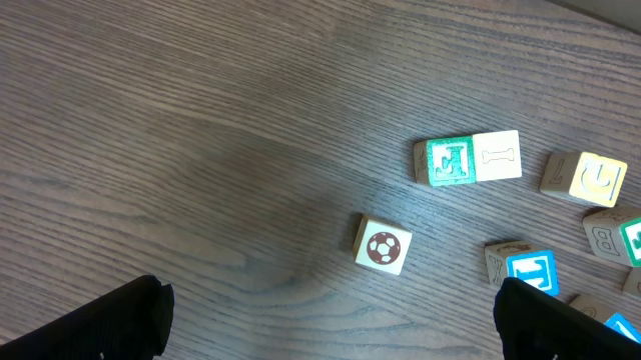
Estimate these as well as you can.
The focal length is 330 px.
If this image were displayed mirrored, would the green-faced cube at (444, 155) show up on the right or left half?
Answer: left
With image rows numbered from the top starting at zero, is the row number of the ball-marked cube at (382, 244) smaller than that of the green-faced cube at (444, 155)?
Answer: no
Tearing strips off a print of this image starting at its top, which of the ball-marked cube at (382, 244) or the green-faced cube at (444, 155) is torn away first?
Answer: the green-faced cube
